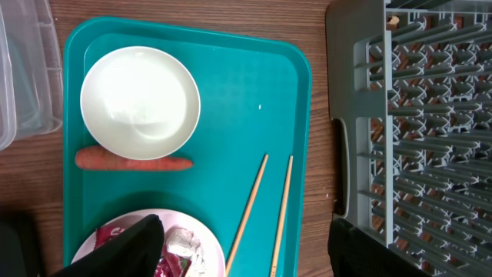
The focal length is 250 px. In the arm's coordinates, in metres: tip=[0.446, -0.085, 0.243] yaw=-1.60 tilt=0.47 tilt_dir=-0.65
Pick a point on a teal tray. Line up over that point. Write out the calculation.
Teal tray: pixel (250, 71)
Going straight down, the gripper lands at: (193, 150)
Offset right in the image ≈ 0.076 m
Offset up in the image ≈ 0.106 m
Image right, in the arm's axes = (cos(yaw), sin(yaw)) = (cos(-1.60), sin(-1.60)) = (-0.029, -1.000)
Image up, in the arm's axes = (-sin(yaw), cos(yaw)) = (1.000, -0.029)
Move = offset right · image right + offset up · image up = 0.076 · (-0.029, -1.000) + 0.106 · (1.000, -0.029) = (0.104, -0.079) m
Target = tip + move = (0.446, -0.085) + (0.104, -0.079) = (0.550, -0.164) m
Distance to move = √(0.104² + (-0.079)²) = 0.131 m
Lined up before the move (within 0.02 m)? 0.131 ≥ 0.02, so no
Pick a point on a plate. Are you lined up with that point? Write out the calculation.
Plate: pixel (174, 219)
Going straight down, the gripper lands at: (193, 150)
Offset right in the image ≈ -0.026 m
Offset up in the image ≈ -0.085 m
Image right, in the arm's axes = (cos(yaw), sin(yaw)) = (cos(-1.60), sin(-1.60)) = (-0.029, -1.000)
Image up, in the arm's axes = (-sin(yaw), cos(yaw)) = (1.000, -0.029)
Move = offset right · image right + offset up · image up = -0.026 · (-0.029, -1.000) + (-0.085) · (1.000, -0.029) = (-0.084, 0.028) m
Target = tip + move = (0.446, -0.085) + (-0.084, 0.028) = (0.362, -0.057) m
Distance to move = √((-0.084)² + 0.028²) = 0.089 m
Lined up (within 0.02 m)? 0.089 ≥ 0.02, so no
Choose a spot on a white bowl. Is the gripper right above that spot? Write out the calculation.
White bowl: pixel (141, 95)
Going straight down, the gripper lands at: (193, 150)
Offset right in the image ≈ -0.061 m
Offset up in the image ≈ 0.069 m
Image right, in the arm's axes = (cos(yaw), sin(yaw)) = (cos(-1.60), sin(-1.60)) = (-0.029, -1.000)
Image up, in the arm's axes = (-sin(yaw), cos(yaw)) = (1.000, -0.029)
Move = offset right · image right + offset up · image up = -0.061 · (-0.029, -1.000) + 0.069 · (1.000, -0.029) = (0.071, 0.059) m
Target = tip + move = (0.446, -0.085) + (0.071, 0.059) = (0.517, -0.026) m
Distance to move = √(0.071² + 0.059²) = 0.092 m
Lined up (within 0.02 m)? 0.092 ≥ 0.02, so no
